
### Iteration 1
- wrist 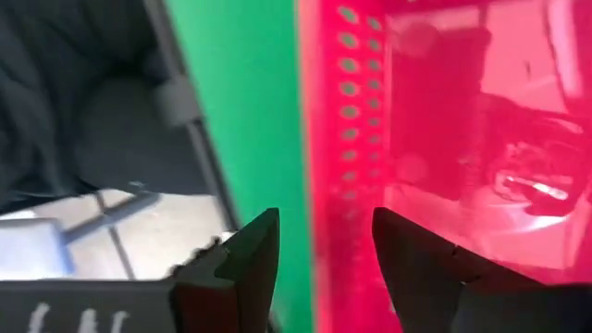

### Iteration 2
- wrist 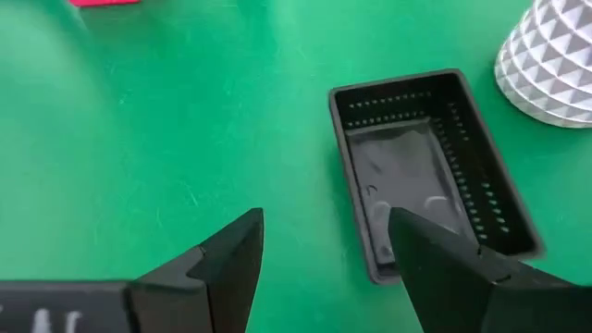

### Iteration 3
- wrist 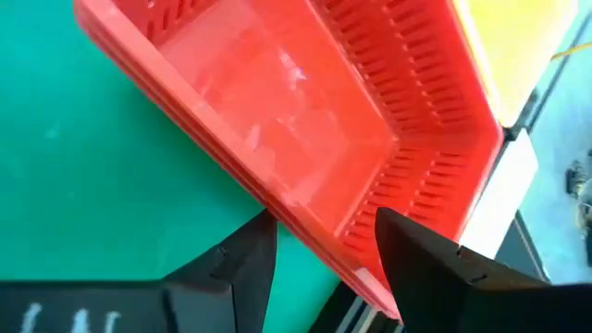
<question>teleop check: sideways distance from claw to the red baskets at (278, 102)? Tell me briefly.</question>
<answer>Approximately 21 mm left.</answer>
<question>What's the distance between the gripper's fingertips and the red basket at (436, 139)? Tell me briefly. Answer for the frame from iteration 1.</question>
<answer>Roughly 63 mm.</answer>
